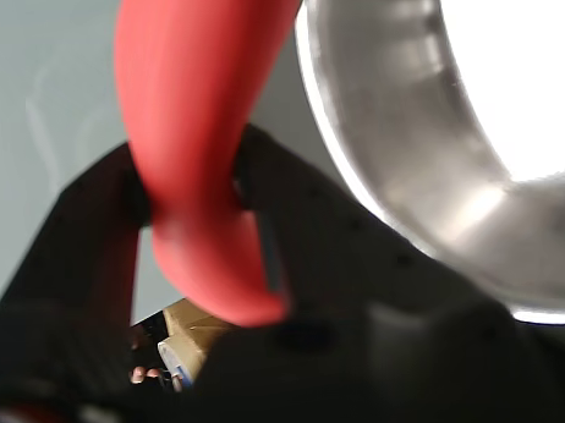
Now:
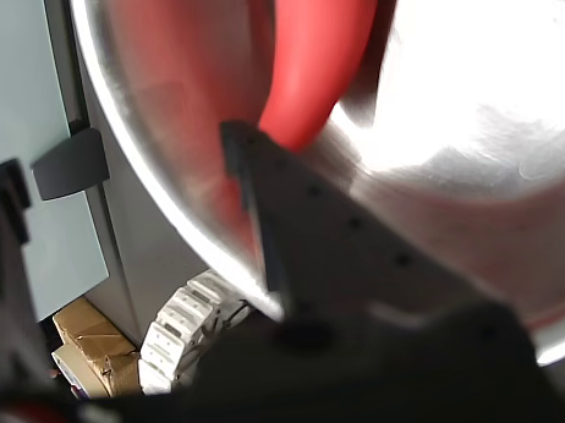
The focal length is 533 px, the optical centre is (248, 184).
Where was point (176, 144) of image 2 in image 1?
[368, 139]
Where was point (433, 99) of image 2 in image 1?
[557, 119]
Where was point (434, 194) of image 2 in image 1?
[554, 194]
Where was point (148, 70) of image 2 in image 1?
[347, 77]
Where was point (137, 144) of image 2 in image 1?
[338, 137]
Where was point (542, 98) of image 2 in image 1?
out of view
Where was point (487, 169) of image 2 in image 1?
out of view
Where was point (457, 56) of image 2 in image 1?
out of view
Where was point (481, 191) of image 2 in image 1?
out of view
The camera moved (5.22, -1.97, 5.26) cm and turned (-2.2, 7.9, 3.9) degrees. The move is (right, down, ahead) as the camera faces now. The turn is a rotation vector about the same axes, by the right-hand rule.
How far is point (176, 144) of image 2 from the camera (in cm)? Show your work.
Same point in image 1: (368, 139)
Lens distortion: small
Corrected for the turn = (368, 139) rotated by (2.2, -7.9, -3.9) degrees = (289, 114)
Parallax in x = 289 − 176 = 113 px
Pixels from centre = 289 − 248 = 41 px
Depth = (focal length × move right − pixels from centre × move ahead) / parallax = (533 × 5.22 − 41 × 5.26) / 113 = (2782.26 − 215.66) / 113 = 2566.6 / 113 = 22.7 cm
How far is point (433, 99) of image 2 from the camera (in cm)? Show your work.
Same point in image 1: (557, 119)
Lens distortion: too large to triangulate
Depth by eye ≈ 21.0 cm
